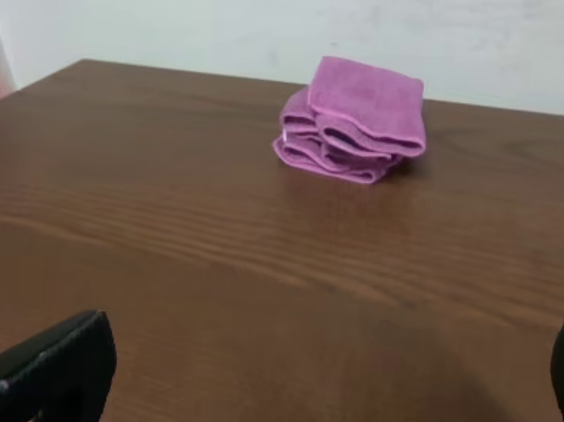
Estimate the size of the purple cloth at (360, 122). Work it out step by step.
Real size ≈ 13.3 cm
Opposite edges: (286, 105), (423, 138)
Size in pixels = √((423 - 286)² + (138 - 105)²) = 141 px
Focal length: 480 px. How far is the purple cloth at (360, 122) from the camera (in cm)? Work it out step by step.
Depth = focal length × real size / size in pixels = 480 × 13.3 / 141 = 45.3 cm
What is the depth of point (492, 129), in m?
0.546
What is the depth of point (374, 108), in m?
0.437
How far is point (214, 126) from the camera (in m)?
0.538
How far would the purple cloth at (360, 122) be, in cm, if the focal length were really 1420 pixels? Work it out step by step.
Depth = focal length × real size / size in pixels = 1420 × 13.3 / 141 = 133.9 cm
